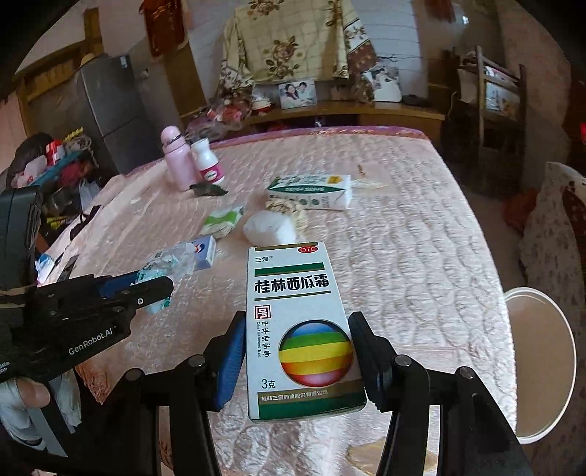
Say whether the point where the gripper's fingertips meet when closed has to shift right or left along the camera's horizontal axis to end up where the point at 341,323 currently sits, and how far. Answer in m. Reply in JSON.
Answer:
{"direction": "right", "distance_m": 0.021}

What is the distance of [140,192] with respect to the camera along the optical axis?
0.61 meters

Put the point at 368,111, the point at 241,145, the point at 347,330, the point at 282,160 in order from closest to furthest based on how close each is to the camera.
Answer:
the point at 347,330 < the point at 282,160 < the point at 241,145 < the point at 368,111

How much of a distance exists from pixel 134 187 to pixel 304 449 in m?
0.85

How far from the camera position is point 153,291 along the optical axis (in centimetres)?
14.8

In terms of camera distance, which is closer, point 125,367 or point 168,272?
point 168,272

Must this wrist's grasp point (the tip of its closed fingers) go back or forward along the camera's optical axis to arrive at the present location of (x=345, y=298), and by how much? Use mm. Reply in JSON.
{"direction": "forward", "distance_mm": 90}

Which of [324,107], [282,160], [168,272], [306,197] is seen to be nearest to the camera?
[168,272]

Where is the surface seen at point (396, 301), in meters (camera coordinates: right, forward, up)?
(0.100, 0.205, -0.041)

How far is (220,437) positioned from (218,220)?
11.32 inches

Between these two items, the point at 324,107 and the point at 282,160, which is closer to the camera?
the point at 282,160

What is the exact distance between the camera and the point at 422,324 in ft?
0.59

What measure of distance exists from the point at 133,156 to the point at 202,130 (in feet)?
2.31

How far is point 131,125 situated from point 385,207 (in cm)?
209.8

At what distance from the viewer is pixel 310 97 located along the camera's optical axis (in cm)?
126.4

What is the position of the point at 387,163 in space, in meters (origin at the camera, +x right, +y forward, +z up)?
(0.191, 0.411, 0.200)

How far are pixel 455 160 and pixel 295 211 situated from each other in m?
1.65

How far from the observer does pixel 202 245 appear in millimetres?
292

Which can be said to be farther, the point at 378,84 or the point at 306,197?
the point at 378,84

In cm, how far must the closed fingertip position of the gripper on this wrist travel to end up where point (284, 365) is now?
4.0

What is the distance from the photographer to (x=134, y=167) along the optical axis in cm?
143.5

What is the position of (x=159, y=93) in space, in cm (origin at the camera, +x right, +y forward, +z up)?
(-130.3, 143.1, 161.0)

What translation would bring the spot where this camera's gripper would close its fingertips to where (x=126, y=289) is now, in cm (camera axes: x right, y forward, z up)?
(-12.3, 0.1, 1.5)

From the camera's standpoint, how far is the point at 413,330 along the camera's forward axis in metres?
0.18

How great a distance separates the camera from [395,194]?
329 mm

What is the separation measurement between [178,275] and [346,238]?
0.20 meters

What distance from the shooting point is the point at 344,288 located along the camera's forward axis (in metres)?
0.23
